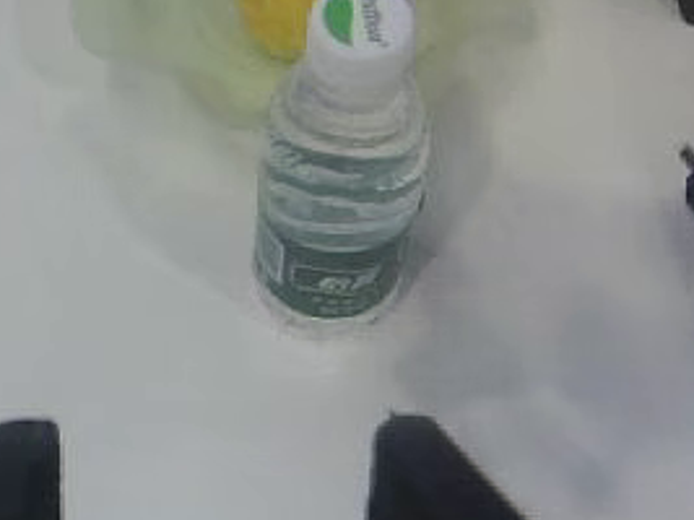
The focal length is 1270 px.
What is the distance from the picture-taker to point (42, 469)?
105mm

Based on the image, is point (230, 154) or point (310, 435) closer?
point (310, 435)

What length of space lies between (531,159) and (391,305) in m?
0.10

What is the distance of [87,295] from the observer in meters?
0.52

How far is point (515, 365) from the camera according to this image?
20.63 inches

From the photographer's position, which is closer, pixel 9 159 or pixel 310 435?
pixel 310 435

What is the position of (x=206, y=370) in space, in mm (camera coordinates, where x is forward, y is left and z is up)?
(510, 56, -44)

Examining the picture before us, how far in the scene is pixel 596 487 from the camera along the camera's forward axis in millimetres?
503

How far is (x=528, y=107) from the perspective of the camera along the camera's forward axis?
586 mm

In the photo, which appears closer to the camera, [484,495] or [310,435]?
[484,495]

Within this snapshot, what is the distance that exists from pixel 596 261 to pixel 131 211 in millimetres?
196

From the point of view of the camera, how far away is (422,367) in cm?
52.0

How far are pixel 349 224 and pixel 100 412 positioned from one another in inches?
5.34

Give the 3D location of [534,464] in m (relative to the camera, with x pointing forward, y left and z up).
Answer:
(0.505, -0.070, -0.077)

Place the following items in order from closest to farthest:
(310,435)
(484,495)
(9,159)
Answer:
1. (484,495)
2. (310,435)
3. (9,159)

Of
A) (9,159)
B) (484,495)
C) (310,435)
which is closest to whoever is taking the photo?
(484,495)

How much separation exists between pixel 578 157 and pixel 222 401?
0.19 metres

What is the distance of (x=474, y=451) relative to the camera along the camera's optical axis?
1.658 feet

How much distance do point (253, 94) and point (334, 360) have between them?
0.430 ft

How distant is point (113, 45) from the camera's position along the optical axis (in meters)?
0.53

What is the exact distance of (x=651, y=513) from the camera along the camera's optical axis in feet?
1.64

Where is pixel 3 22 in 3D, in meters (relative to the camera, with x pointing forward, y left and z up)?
(0.586, 0.162, 0.112)
